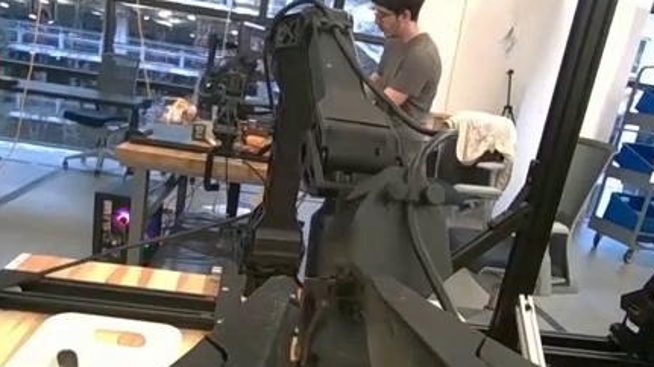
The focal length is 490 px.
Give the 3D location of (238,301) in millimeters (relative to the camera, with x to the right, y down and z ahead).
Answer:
(-131, 174, 711)

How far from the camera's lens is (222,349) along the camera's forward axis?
68 mm

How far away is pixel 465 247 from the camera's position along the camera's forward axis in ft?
2.30

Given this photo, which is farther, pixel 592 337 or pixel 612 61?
pixel 612 61

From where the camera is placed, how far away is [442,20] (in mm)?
4548

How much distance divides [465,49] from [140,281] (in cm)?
434.3

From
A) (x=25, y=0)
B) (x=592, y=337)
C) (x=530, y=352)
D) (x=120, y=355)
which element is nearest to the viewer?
(x=120, y=355)

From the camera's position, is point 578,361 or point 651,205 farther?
point 651,205

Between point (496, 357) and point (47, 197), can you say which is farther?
point (47, 197)

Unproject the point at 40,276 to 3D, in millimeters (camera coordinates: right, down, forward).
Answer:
(-423, 137, 686)

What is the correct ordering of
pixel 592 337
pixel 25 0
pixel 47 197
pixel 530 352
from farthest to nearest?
pixel 25 0 → pixel 47 197 → pixel 592 337 → pixel 530 352

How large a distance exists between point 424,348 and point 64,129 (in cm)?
480.2

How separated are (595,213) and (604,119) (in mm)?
859

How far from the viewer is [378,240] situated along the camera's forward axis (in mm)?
286

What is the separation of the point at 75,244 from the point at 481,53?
3.73 meters

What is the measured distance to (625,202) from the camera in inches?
175.45

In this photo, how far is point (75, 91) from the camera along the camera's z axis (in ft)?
12.36

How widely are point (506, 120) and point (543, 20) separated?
1.66 meters

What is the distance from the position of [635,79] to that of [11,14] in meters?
5.35

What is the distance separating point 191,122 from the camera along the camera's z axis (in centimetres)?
220.3

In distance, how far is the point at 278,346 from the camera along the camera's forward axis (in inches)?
2.91

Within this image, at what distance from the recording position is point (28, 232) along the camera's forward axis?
2.89 metres

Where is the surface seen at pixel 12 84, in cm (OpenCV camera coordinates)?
(-241.5, -76.6, 363.1)
